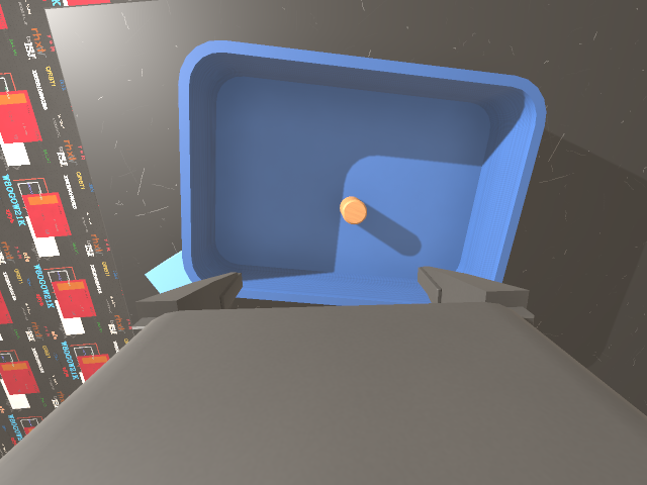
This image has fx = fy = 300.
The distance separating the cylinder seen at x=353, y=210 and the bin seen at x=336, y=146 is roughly 6.2 cm.
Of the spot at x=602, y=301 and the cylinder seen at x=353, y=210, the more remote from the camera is the spot at x=602, y=301.
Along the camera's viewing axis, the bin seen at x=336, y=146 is 26.7 cm out.
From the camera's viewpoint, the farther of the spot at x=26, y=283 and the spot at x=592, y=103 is the spot at x=26, y=283.
